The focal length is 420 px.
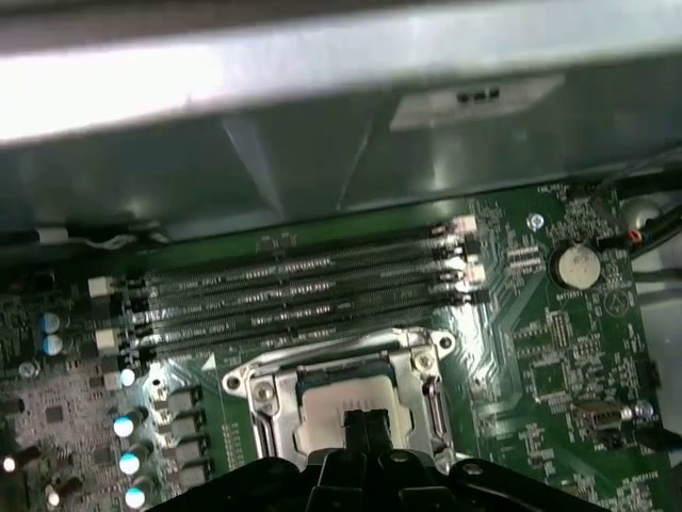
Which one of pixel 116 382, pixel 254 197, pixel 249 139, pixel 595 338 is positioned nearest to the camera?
pixel 249 139

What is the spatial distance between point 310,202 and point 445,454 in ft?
0.407

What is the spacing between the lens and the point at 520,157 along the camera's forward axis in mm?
138

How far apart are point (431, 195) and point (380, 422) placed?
3.72 inches

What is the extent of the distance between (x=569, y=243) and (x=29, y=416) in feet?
0.815

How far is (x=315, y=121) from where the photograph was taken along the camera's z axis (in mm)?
79

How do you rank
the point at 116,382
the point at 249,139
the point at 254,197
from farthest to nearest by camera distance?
the point at 116,382, the point at 254,197, the point at 249,139

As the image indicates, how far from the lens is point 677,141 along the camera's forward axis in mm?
155

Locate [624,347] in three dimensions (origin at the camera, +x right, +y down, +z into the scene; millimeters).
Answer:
(135, 40, 198)

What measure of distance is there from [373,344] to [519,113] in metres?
0.118

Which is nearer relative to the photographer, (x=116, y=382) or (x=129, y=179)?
(x=129, y=179)

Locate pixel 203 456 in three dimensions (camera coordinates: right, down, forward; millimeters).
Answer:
(-58, 82, 177)

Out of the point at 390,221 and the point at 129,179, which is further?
the point at 390,221

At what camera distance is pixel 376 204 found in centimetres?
18.1

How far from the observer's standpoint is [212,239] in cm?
18.4

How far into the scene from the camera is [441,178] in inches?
5.89

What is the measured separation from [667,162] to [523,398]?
13.6 cm

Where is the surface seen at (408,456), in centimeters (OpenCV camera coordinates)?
(1.9, 5.3, 11.4)

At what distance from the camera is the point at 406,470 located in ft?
0.348

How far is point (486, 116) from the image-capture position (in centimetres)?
9.1

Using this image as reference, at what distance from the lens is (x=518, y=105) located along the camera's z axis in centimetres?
8.6

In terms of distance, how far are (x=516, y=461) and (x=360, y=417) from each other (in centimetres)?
9.8
